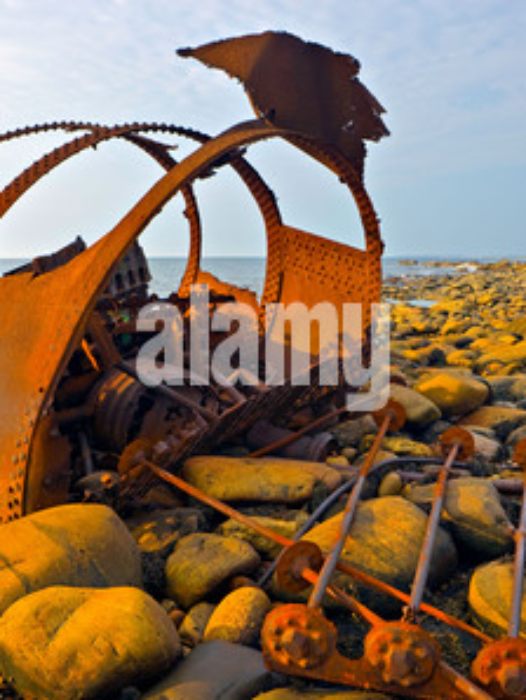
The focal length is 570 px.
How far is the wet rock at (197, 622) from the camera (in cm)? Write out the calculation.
Opposite edges: (206, 602), (189, 648)
True span ≈ 25.0 cm
Apparent span = √((206 - 189)² + (648 - 602)²) = 49 px
Distance = focal length × true span / apparent span = 570 × 25.0 / 49 = 290.8 cm
